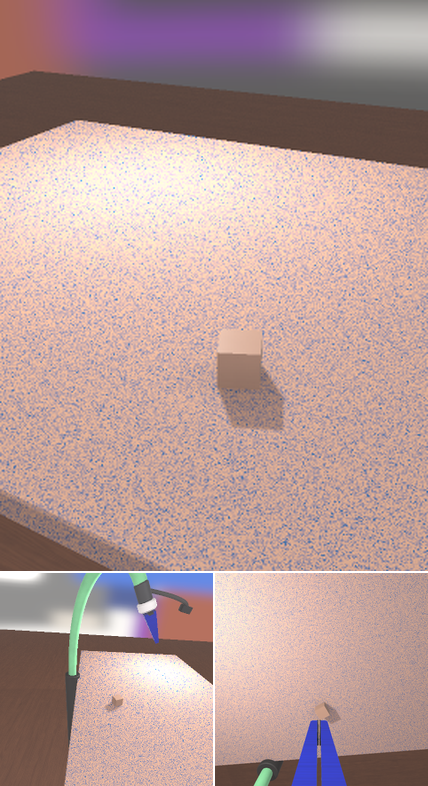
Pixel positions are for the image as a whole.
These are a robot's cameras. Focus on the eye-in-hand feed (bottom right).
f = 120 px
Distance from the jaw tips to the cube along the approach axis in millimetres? 198
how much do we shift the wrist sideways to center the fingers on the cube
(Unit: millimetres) 14 to the right
